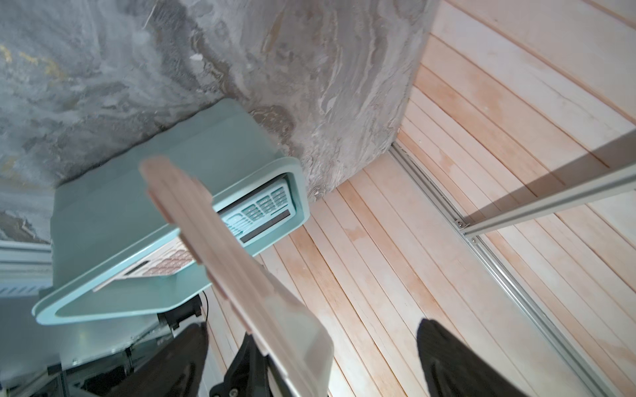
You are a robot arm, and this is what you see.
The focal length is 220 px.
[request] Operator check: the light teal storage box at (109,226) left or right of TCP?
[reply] Left
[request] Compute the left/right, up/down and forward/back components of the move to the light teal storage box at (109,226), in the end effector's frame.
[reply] 20.5 cm to the left, 3.3 cm down, 12.9 cm forward
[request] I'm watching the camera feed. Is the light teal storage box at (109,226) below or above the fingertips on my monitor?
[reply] Above
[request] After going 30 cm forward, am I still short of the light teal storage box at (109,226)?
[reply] Nope
